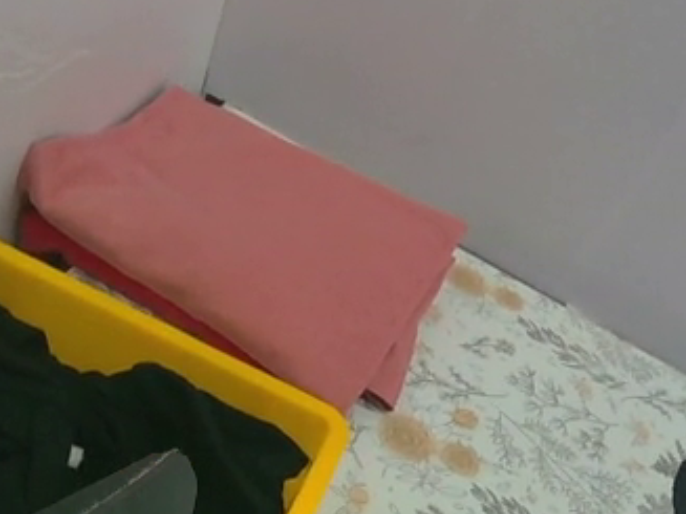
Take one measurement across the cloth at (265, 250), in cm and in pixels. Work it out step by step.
Real span ≈ 26.8 cm
Edges: (37, 143), (417, 322)
Span in pixels = √((417 - 37)² + (322 - 143)²) = 420 px
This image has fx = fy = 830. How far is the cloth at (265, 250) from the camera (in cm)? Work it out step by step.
Depth = focal length × real span / span in pixels = 830 × 26.8 / 420 = 53.0 cm
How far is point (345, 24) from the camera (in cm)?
67.8
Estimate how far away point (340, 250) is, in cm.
58.5
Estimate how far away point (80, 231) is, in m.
0.508
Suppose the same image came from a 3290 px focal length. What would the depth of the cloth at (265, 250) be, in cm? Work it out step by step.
Depth = focal length × real span / span in pixels = 3290 × 26.8 / 420 = 209.9 cm
